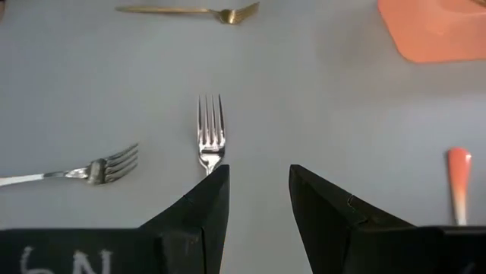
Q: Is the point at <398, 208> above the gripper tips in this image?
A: No.
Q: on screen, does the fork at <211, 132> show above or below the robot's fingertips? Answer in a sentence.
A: In the image, the fork at <211, 132> is above the robot's fingertips.
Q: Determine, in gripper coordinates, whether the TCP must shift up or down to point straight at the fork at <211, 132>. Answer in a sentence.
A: In the gripper frame, the vertical direction toward the fork at <211, 132> is down.
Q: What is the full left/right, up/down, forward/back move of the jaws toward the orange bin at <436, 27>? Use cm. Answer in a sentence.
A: Seen from the gripper's frame, the fingertips reach the orange bin by moving 17.1 centimeters to the right, 7.1 centimeters up and 15.4 centimeters forward.
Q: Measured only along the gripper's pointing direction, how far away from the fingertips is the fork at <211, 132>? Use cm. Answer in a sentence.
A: Along the gripper's pointing direction, the fork at <211, 132> lies ahead of the fingertips by 11.8 centimeters.
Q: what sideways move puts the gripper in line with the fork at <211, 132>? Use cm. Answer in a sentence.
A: The side offset from the fingertips to the fork at <211, 132> works out to 3.9 centimeters to the left.
